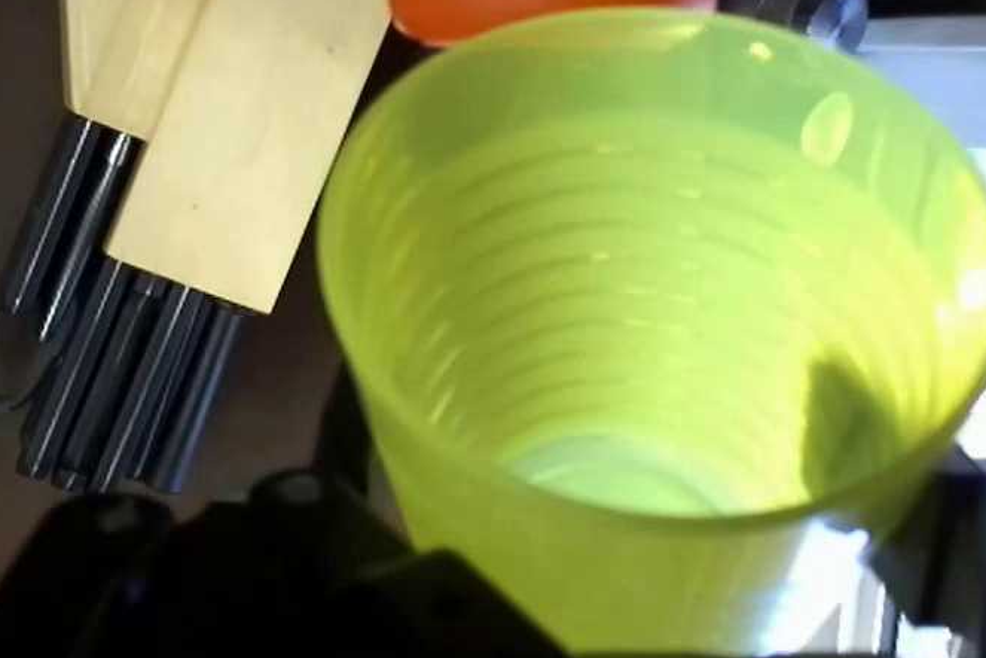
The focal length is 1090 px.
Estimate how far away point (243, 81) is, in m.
0.554
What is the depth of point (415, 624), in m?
0.090
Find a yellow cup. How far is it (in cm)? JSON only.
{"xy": [664, 256], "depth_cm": 17.6}
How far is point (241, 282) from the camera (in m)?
0.573
